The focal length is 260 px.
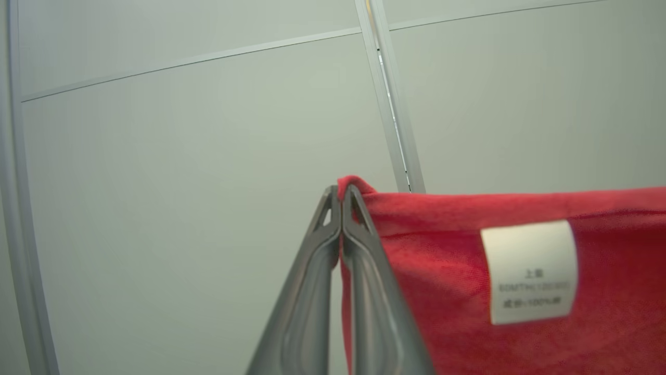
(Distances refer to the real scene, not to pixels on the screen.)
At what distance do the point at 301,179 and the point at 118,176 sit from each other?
42.6 centimetres

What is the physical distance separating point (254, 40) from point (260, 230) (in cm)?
44.0

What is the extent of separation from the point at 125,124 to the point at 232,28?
33.3 cm

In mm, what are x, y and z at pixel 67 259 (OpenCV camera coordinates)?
(-634, 189, 580)

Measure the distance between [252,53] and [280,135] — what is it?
198 mm

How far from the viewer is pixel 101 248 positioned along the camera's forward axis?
1.922 ft

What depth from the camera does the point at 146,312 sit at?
1.947 ft

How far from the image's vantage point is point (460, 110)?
0.592 metres

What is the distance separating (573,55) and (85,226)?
4.110ft

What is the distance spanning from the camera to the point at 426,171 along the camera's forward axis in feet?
1.932

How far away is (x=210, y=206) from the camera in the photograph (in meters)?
0.592

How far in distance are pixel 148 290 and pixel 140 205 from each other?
0.670 ft

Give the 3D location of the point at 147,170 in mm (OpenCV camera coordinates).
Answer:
(-428, -25, 582)

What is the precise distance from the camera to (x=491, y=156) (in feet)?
1.944

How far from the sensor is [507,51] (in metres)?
0.591

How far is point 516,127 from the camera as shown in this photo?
59.4 centimetres

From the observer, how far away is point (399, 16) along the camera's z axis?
58.8 cm

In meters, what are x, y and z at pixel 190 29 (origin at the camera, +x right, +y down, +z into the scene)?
(-0.326, -0.350, 0.574)
